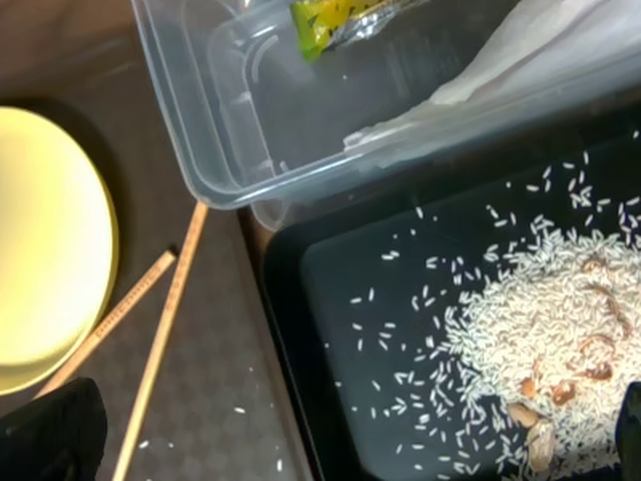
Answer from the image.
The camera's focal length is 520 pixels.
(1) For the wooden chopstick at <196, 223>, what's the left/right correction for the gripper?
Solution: left 10.2 cm
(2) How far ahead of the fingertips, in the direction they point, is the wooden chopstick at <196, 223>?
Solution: about 23.1 cm
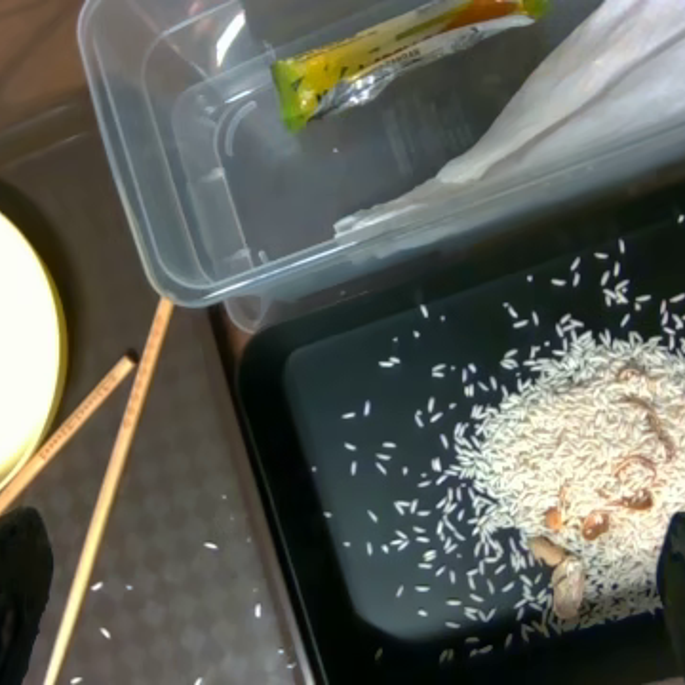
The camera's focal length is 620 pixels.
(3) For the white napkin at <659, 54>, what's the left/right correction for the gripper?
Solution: right 14.0 cm
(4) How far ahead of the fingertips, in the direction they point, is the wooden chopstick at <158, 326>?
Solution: about 23.0 cm
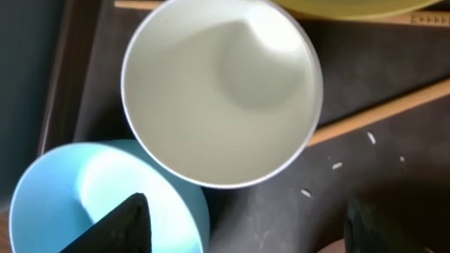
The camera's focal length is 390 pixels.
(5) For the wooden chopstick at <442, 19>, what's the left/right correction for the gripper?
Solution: right 10.0 cm
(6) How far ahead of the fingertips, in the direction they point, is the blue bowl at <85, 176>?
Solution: about 13.1 cm
